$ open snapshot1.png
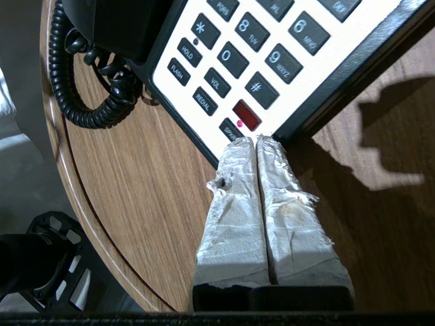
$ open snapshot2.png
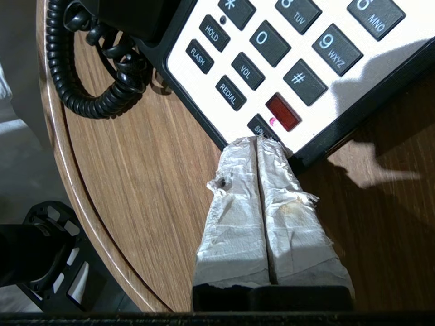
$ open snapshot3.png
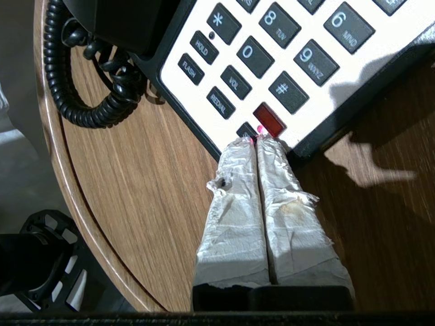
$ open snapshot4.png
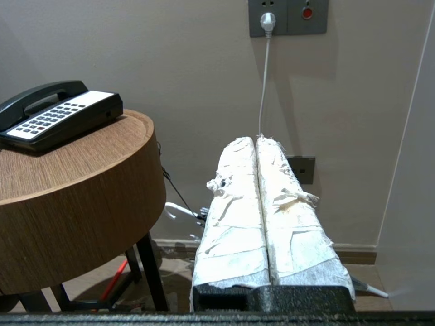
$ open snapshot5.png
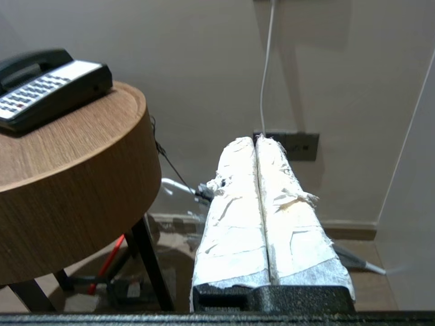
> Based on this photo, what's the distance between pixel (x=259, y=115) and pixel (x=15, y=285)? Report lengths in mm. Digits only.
590
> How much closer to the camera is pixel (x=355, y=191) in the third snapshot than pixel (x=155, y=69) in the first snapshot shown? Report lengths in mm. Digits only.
22
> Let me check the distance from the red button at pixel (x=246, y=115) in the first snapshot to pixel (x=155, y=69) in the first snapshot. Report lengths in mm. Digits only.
65
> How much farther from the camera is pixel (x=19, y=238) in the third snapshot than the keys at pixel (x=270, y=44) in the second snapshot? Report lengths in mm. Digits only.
339
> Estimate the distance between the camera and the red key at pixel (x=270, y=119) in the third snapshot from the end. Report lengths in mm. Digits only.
123
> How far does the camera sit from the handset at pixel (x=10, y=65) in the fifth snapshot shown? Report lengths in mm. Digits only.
519
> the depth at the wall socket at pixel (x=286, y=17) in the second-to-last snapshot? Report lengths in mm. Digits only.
626
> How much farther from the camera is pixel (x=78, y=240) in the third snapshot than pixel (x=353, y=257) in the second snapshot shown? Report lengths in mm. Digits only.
341
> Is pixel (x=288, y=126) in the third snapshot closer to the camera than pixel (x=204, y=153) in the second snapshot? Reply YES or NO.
YES.
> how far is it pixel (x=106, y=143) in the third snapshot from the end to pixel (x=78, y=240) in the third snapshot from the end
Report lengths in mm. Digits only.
326
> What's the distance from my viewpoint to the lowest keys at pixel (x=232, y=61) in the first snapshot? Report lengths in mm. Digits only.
135
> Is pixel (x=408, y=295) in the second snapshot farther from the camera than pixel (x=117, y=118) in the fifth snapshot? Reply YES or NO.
NO.
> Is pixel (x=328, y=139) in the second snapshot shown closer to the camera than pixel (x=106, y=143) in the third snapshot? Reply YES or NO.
YES.
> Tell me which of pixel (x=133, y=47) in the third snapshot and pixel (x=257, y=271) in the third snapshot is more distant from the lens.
pixel (x=133, y=47) in the third snapshot
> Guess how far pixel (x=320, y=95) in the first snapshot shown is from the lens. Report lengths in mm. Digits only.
117
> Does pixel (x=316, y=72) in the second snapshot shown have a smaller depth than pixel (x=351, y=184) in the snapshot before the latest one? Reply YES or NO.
YES.
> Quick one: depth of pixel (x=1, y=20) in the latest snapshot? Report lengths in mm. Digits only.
688
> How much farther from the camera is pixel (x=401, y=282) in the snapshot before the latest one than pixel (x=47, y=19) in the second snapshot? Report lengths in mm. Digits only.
534
